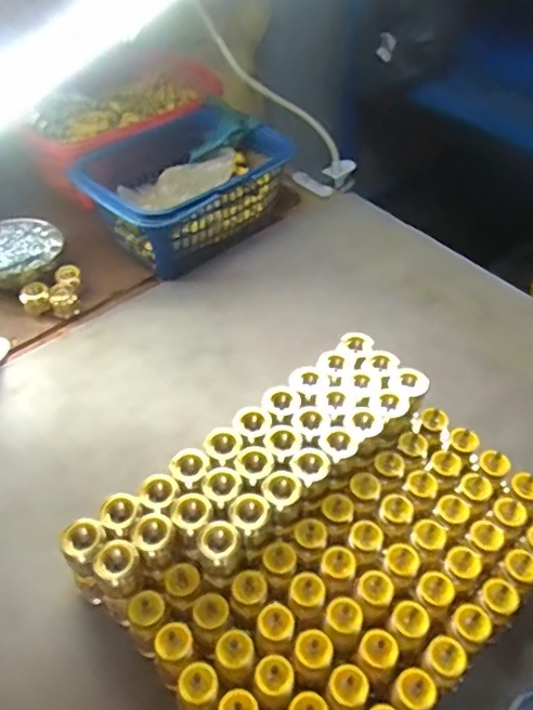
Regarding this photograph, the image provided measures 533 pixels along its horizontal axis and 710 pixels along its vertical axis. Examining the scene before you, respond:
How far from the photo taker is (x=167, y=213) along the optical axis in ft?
2.340

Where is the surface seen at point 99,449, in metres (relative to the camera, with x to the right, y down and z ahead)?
(-0.158, 0.089, 0.600)

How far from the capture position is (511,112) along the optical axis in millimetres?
1269

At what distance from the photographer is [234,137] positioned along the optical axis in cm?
80.9

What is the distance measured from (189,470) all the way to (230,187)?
36.0 cm

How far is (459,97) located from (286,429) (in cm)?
101.9

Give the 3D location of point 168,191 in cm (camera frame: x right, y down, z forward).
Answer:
(-12.1, -20.3, 78.2)

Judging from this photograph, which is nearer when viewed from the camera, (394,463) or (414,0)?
(394,463)

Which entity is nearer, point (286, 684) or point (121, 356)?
point (286, 684)

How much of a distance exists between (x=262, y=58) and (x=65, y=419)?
90.5 cm

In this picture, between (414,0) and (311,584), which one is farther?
(414,0)

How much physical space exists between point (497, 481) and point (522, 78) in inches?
38.79

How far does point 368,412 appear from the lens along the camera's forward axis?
54.6 centimetres

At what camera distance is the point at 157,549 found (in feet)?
1.513

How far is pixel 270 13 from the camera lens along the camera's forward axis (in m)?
1.162

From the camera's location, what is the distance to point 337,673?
0.418 meters

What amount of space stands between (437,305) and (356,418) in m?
0.268

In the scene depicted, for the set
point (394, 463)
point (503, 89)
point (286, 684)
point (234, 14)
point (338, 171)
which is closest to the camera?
point (286, 684)

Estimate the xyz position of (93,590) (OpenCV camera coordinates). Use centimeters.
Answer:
(-13.4, 18.3, 49.5)

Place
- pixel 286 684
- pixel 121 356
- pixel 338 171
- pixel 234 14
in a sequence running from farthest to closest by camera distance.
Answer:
pixel 234 14
pixel 338 171
pixel 121 356
pixel 286 684

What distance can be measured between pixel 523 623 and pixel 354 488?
162 millimetres

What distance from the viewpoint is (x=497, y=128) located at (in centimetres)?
130.1

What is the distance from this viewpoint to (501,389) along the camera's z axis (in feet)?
2.226
